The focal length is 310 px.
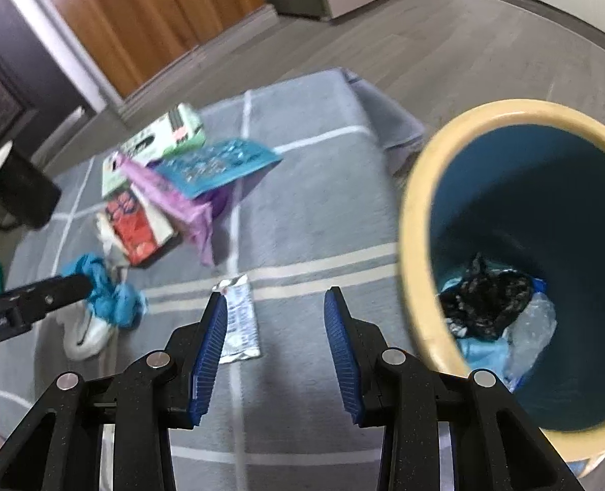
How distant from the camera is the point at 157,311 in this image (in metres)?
0.23

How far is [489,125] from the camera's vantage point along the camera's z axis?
0.641ft

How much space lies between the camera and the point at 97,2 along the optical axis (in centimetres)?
48.2

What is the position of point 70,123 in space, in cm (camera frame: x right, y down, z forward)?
(-99.1, -51.2, 99.2)

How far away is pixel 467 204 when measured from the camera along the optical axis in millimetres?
269

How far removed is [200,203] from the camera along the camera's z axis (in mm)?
218

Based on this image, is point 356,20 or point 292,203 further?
point 356,20

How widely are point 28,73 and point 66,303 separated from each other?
1301mm

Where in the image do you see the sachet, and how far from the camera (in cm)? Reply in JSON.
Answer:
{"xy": [239, 324], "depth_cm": 20.0}

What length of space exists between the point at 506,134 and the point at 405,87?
18.99 inches

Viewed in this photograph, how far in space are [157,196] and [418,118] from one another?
53.5 centimetres

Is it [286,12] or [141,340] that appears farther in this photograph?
[286,12]

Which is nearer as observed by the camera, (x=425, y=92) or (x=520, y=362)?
(x=520, y=362)

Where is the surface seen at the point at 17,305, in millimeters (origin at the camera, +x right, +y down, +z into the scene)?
(-151, 37, 114)

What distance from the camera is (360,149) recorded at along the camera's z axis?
24.5cm

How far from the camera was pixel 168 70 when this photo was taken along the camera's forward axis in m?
0.77

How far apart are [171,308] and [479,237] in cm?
32.8

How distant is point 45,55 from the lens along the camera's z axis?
29.24 inches
